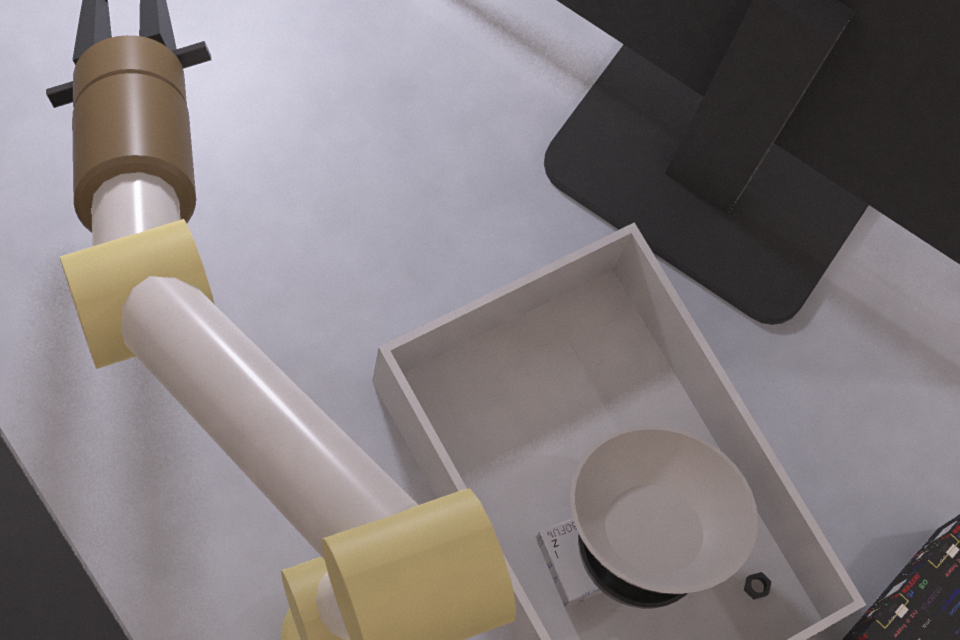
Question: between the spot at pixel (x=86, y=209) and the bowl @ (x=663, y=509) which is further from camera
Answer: The bowl @ (x=663, y=509).

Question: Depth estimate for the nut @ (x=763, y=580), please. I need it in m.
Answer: ~1.26 m.

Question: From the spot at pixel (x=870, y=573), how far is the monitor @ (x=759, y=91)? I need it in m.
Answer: ~0.35 m.

